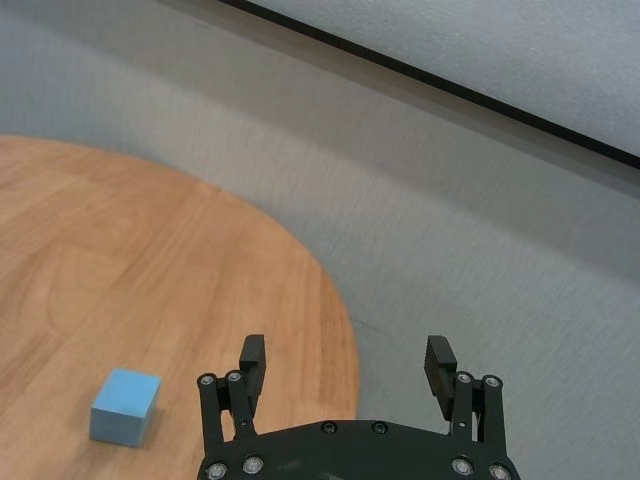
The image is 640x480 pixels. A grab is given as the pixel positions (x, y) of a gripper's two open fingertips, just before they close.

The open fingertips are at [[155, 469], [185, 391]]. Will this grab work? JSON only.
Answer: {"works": false, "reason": "slips"}

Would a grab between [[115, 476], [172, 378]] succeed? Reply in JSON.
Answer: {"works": true}

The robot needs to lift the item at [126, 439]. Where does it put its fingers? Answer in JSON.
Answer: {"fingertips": [[82, 405], [167, 424]]}

